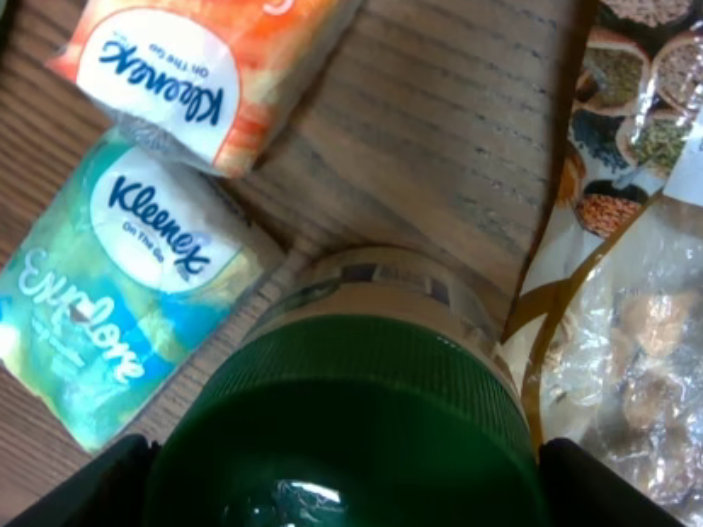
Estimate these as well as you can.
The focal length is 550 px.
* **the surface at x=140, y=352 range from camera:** 0.141 m
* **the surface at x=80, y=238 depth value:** 0.137 m
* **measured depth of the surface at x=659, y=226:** 0.124 m
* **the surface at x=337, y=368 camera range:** 0.078 m
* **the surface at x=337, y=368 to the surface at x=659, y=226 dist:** 0.089 m
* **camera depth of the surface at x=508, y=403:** 0.091 m
